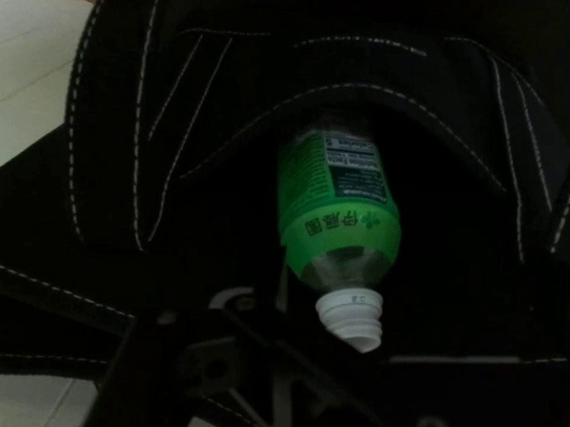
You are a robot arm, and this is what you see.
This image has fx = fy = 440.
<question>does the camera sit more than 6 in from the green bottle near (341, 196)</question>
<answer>yes</answer>
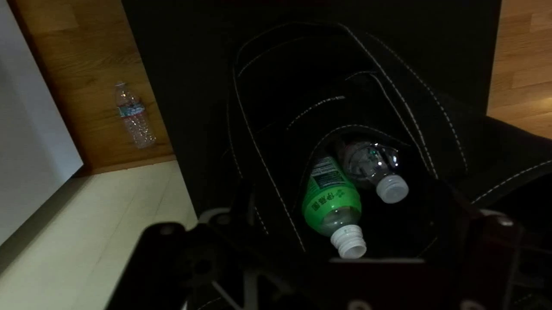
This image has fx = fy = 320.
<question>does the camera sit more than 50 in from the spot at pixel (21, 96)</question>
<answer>no</answer>
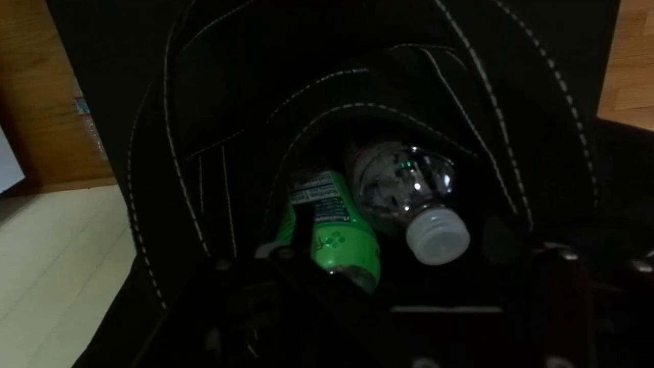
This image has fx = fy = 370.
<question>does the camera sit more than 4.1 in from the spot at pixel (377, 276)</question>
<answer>yes</answer>
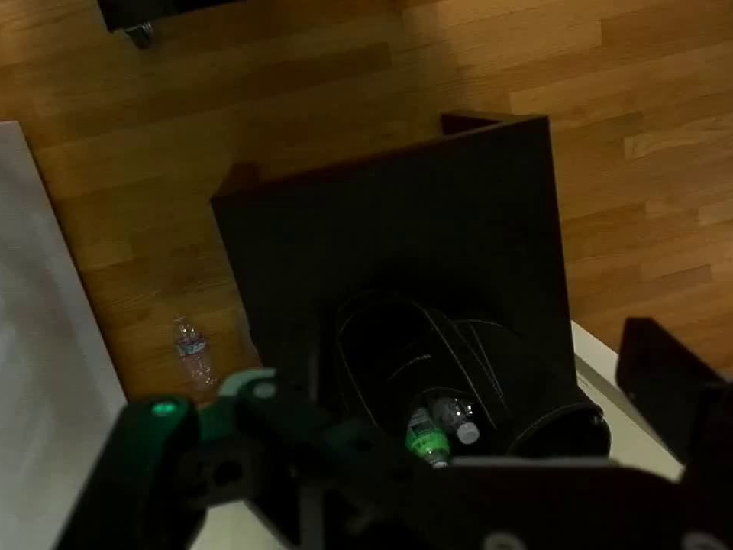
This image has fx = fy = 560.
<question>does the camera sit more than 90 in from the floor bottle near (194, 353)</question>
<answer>no</answer>
